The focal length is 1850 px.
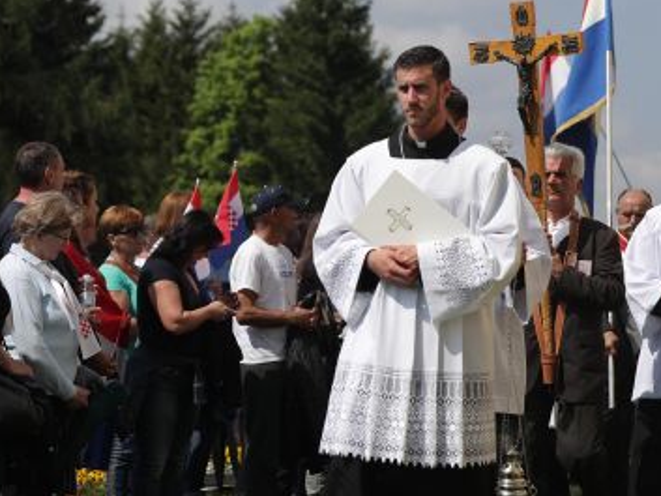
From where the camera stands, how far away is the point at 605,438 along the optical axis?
10898mm

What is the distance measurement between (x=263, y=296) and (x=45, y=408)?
295 cm

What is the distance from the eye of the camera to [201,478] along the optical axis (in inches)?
526

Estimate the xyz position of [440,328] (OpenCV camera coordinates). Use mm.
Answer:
(465, 340, 7831)

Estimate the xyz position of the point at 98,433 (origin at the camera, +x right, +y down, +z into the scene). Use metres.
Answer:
(-1.71, 1.36, 13.52)

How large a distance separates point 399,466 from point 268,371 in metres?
4.22

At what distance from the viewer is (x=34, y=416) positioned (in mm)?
8842

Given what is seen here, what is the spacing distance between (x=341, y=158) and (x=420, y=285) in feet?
217

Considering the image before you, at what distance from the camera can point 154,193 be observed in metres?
75.3

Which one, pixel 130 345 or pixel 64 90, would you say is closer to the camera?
pixel 130 345

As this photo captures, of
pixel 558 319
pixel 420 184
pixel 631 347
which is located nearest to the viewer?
pixel 420 184

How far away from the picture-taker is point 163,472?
10.9m

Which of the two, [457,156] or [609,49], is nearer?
[457,156]

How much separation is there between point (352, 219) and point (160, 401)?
3247 mm

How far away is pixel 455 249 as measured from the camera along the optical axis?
305 inches

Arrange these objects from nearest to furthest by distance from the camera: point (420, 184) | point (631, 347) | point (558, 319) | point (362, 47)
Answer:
point (420, 184), point (558, 319), point (631, 347), point (362, 47)

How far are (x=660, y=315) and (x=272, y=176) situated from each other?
6746 centimetres

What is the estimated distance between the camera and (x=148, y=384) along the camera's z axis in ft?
36.2

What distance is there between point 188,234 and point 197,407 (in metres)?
1.20

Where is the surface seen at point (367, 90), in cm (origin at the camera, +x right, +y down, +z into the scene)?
(152, -639, 7519)

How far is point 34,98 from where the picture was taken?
5763cm

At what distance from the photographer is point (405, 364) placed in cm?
781

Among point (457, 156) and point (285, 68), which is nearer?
point (457, 156)
